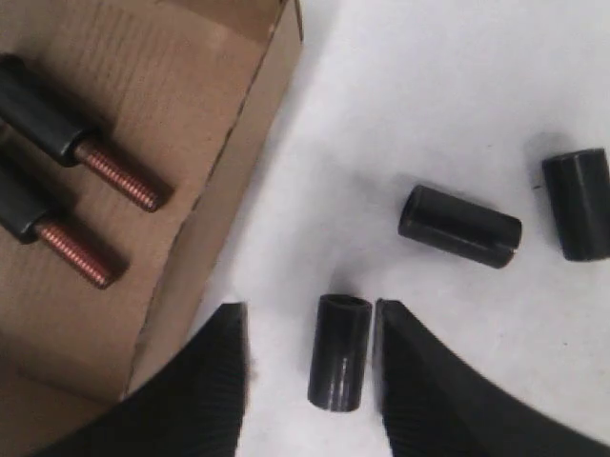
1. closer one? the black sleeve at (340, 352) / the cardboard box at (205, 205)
The cardboard box
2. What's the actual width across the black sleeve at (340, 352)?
About 1.7 cm
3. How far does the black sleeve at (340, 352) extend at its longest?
About 3.6 cm
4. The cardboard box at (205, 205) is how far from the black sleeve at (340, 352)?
About 6.5 cm
